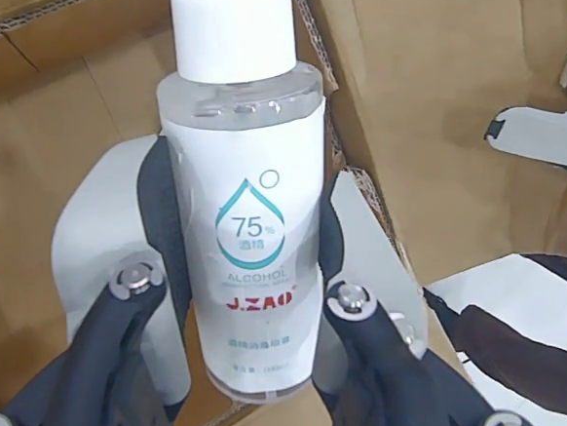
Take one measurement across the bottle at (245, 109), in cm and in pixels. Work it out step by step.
Real size ≈ 4.0 cm
Endpoints: (162, 124), (323, 96)
Size in pixels = √((323 - 162)² + (124 - 96)²) = 163 px
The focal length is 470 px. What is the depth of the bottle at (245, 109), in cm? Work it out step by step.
Depth = focal length · real size / size in pixels = 470 · 4.0 / 163 = 11.5 cm
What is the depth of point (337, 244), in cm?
11.4
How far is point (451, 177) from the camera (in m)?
0.294
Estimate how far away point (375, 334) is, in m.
0.084
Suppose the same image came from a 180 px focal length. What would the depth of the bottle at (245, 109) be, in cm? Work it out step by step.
Depth = focal length · real size / size in pixels = 180 · 4.0 / 163 = 4.4 cm
